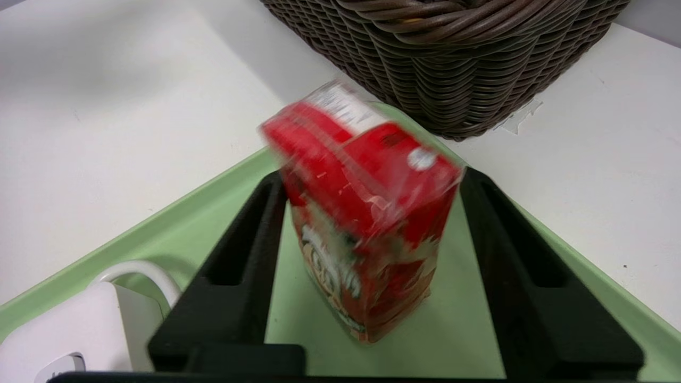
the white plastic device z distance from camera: 5.2 inches.
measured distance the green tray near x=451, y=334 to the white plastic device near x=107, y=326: 5.3 inches.
